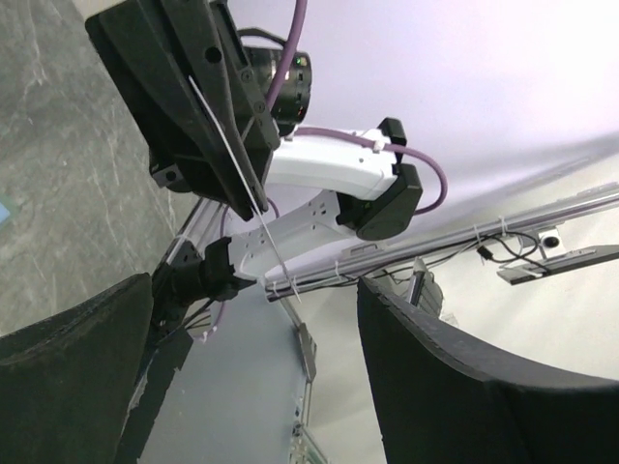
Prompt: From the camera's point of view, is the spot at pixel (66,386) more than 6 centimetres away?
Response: yes

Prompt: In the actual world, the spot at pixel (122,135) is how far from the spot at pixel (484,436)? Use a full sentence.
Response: The actual distance between the spot at pixel (122,135) and the spot at pixel (484,436) is close to 74.1 centimetres.

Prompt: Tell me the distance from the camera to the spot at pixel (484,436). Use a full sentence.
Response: The spot at pixel (484,436) appears at a camera distance of 6.4 centimetres.

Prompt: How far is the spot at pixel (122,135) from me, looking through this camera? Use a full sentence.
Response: Along the camera's viewing axis, the spot at pixel (122,135) is 68.9 centimetres out.

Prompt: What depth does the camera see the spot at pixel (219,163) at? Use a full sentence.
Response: Seen from the camera, the spot at pixel (219,163) lies at a depth of 18.0 centimetres.

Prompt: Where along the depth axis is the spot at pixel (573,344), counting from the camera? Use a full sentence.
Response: The z-distance from the camera to the spot at pixel (573,344) is 137.8 centimetres.

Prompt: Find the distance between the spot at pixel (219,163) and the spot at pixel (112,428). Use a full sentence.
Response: Measured in 3D, the distance from the spot at pixel (219,163) to the spot at pixel (112,428) is 11.1 centimetres.

